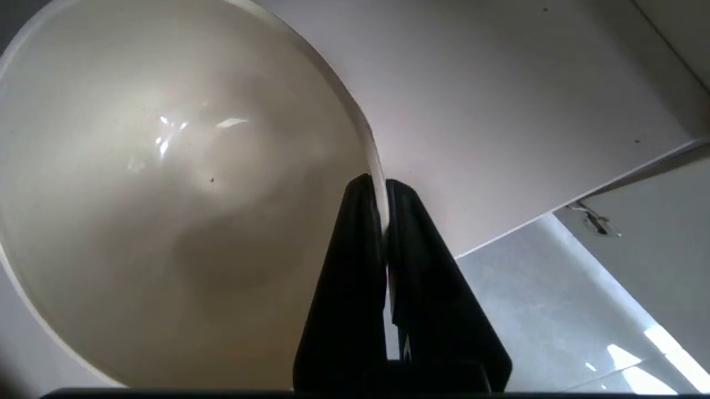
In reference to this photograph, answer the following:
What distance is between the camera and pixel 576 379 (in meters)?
0.52

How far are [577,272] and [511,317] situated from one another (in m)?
0.12

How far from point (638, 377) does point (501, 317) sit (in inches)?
7.42

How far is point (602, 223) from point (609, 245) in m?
0.04

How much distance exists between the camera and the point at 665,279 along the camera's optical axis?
0.30 metres

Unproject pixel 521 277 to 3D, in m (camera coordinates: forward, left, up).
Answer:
(0.559, -0.259, -0.122)

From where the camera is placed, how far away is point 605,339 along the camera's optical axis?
51.8 centimetres

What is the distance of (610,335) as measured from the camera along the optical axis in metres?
0.52

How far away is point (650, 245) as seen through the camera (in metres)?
0.28

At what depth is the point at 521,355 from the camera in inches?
21.65

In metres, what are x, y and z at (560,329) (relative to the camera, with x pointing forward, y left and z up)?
(0.537, -0.307, -0.195)

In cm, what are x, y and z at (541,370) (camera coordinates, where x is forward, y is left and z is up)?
(53.9, -28.0, -25.7)

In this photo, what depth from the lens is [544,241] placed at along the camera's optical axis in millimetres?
553

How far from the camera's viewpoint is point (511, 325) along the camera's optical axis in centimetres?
55.8

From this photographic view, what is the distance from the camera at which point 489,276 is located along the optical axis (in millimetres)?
574
